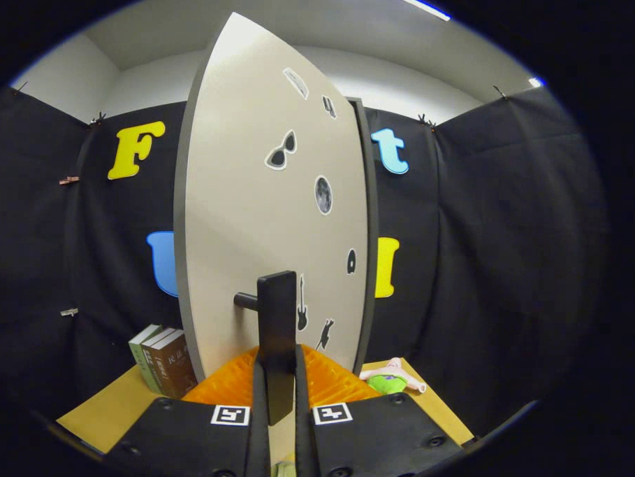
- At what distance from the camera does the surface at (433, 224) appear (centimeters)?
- Approximately 102.1 centimeters.
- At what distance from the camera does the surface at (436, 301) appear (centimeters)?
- Approximately 101.1 centimeters.
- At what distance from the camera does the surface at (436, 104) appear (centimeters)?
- Approximately 119.8 centimeters.
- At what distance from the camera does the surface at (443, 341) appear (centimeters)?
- Approximately 96.2 centimeters.
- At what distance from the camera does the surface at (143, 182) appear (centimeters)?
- Approximately 67.5 centimeters.
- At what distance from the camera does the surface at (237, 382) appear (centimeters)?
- Approximately 8.4 centimeters.
